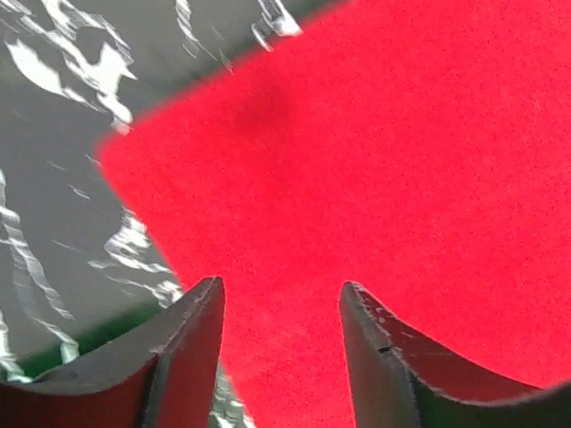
camera depth of the spot at (x=23, y=110) = 0.239 m
the red cloth at (x=444, y=156) distance to camera = 0.211 m
extra camera distance the spot at (x=499, y=204) compared to the spot at (x=405, y=377) = 0.134 m
the spot at (x=532, y=135) / the spot at (x=23, y=110) distance = 0.241 m
the spot at (x=532, y=135) distance from lens = 0.204 m
the spot at (x=254, y=112) z distance from camera = 0.221 m
